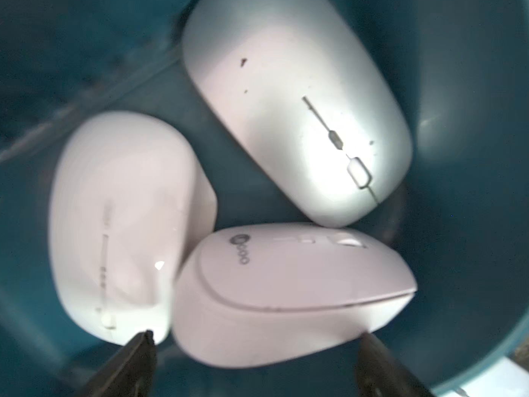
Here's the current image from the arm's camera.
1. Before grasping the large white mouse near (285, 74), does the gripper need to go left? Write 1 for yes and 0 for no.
0
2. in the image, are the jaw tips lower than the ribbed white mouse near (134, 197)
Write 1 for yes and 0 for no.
1.
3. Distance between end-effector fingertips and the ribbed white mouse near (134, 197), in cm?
It measures 7cm.
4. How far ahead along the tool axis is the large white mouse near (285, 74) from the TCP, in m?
0.04m.
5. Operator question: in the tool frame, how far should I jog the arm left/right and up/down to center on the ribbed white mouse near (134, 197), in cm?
You'd move 5cm to the left and 5cm up.
